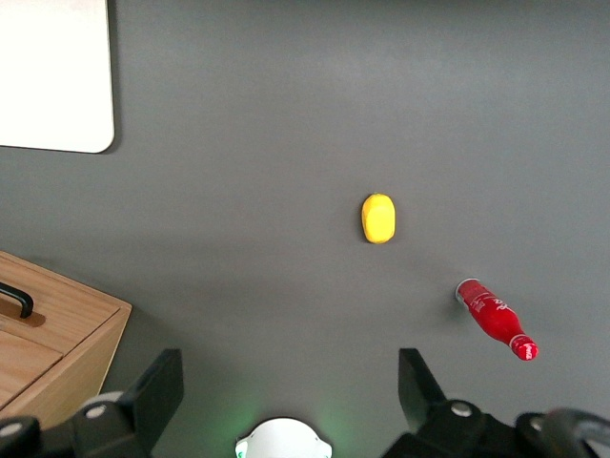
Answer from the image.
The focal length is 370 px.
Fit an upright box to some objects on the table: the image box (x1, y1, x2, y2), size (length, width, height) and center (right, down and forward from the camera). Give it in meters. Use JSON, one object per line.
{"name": "red bottle", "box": [456, 279, 538, 361], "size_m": [0.043, 0.041, 0.183], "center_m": [0.276, 0.123, 0.549]}
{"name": "yellow oval object", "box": [362, 194, 396, 243], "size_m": [0.074, 0.048, 0.043], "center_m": [0.115, -0.019, 0.585]}

